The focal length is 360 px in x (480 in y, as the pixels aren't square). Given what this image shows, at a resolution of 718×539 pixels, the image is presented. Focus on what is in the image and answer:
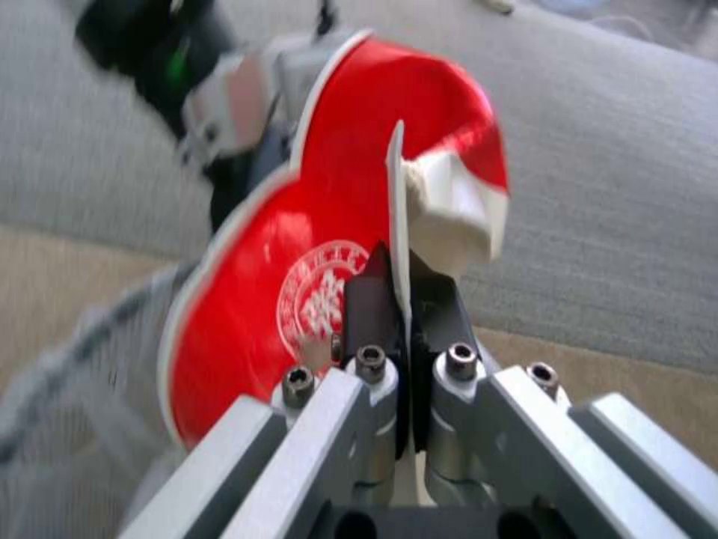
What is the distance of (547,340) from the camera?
2.358 feet

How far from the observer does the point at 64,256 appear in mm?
590

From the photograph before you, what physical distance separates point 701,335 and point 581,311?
0.935 feet

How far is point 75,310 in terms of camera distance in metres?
0.54

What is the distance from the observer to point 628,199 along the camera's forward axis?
1.08 meters

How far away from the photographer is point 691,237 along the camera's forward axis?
1.02 m

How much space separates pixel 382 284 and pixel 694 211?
4.756ft

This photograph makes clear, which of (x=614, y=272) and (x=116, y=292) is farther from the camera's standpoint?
(x=614, y=272)

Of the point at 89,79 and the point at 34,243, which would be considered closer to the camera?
the point at 34,243

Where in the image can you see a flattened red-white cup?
(300,270)

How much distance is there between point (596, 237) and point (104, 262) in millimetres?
1107

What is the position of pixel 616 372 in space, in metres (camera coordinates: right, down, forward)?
(0.501, 0.147, 0.698)

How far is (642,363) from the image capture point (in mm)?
722

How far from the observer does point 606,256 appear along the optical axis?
2.971 ft

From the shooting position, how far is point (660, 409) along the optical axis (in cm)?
66.2

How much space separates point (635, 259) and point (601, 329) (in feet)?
0.91

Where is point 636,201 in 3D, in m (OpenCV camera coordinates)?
(0.837, -0.161, 1.081)
